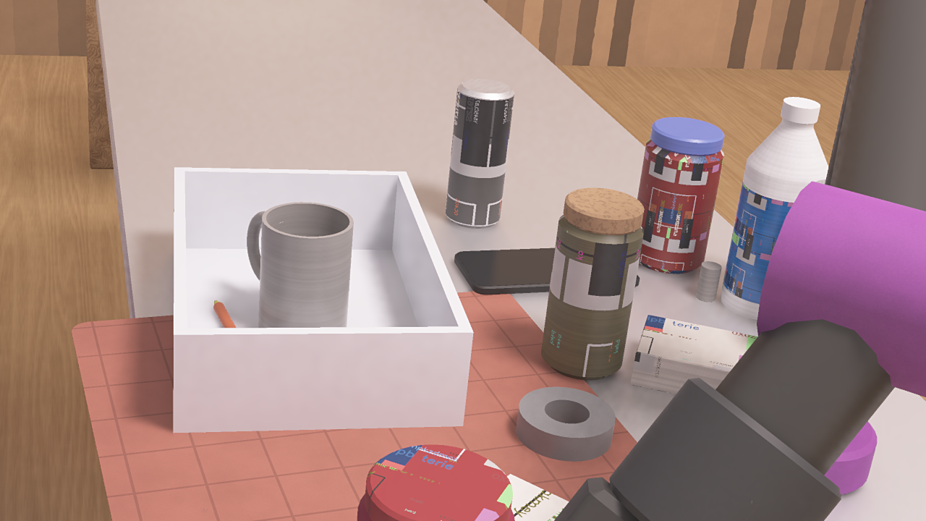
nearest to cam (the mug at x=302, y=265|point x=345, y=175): mug at x=302, y=265
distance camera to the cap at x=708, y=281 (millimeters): 1154
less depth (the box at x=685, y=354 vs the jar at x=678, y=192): box
